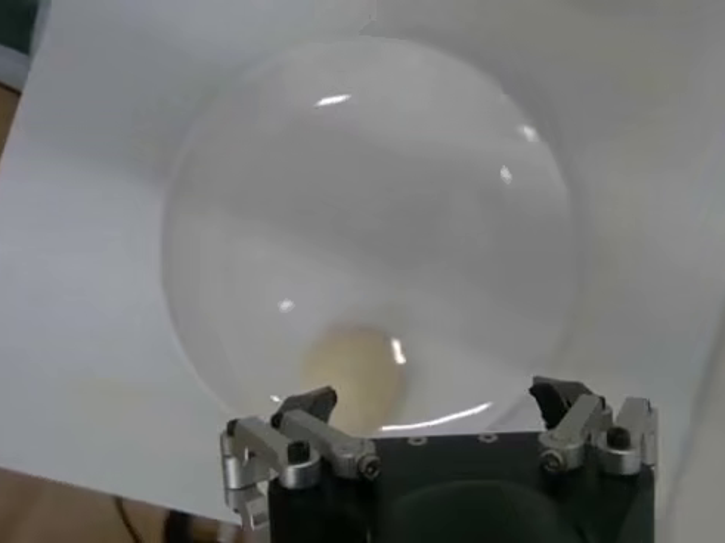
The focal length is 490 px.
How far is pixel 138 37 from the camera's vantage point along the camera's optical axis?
0.375m

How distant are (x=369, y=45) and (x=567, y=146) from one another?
18.2 centimetres

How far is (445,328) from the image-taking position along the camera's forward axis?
0.392 metres

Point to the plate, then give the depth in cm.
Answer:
(378, 192), 38.6 cm

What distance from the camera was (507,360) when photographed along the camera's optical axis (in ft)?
1.295

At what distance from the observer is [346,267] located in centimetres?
38.7

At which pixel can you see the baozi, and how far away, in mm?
(353, 372), 385 mm

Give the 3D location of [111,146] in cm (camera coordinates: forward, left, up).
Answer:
(37.5, 18.2, 9.1)

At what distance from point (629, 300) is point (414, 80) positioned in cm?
26.1

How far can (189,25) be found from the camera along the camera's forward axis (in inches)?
14.86

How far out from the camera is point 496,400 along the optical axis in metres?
0.394

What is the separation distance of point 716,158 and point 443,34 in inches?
10.55

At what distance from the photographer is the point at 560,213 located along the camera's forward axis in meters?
0.391

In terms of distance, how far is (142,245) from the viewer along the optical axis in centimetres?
37.8

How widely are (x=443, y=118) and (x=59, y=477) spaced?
399 millimetres

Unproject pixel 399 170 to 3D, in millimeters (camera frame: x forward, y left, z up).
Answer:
(385, -30, 80)
